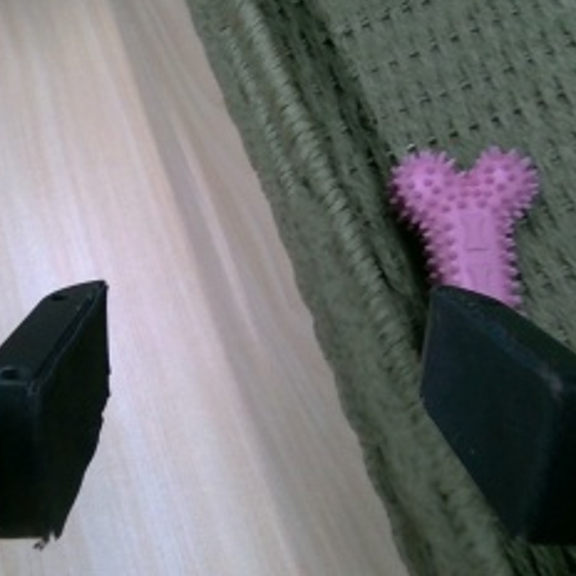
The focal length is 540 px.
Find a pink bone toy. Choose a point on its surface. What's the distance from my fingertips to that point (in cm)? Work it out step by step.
Where the fingertips would meet: pixel (255, 309), depth ≈ 11.2 cm
Pink bone toy: pixel (470, 224), depth ≈ 21.0 cm
Forward = object depth − fingertip depth = 21.0 − 11.2 = 9.8 cm
Right of the fingertips ≈ 9.2 cm
Down from the fingertips ≈ -2.7 cm
Total distance = √(forward² + right² + down²) = √(9.8² + 9.2² + (-2.7)²) = 13.7 cm
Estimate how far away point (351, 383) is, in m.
0.226
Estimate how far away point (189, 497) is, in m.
0.235
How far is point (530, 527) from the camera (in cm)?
7.4
